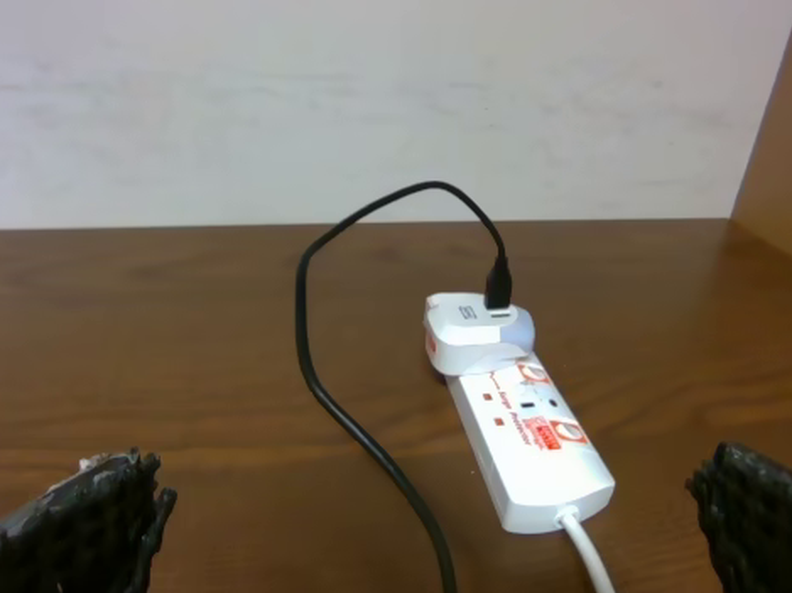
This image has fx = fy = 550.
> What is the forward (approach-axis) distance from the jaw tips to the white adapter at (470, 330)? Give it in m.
0.236 m ahead.
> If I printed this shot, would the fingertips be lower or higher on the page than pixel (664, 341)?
The fingertips are lower in the shot.
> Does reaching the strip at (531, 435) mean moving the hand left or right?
right
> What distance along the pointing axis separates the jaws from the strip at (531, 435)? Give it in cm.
Still 18.0 cm.
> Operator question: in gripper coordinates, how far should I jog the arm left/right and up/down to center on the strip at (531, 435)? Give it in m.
Aligning the claw with the strip at (531, 435) in the gripper frame takes 0.064 m to the right and 0.126 m down.
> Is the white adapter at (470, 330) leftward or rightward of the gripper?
Right, that's it.
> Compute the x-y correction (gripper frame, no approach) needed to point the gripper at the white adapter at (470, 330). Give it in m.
It's 0.033 m to the right and 0.089 m down.
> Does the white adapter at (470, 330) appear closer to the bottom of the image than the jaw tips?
No.
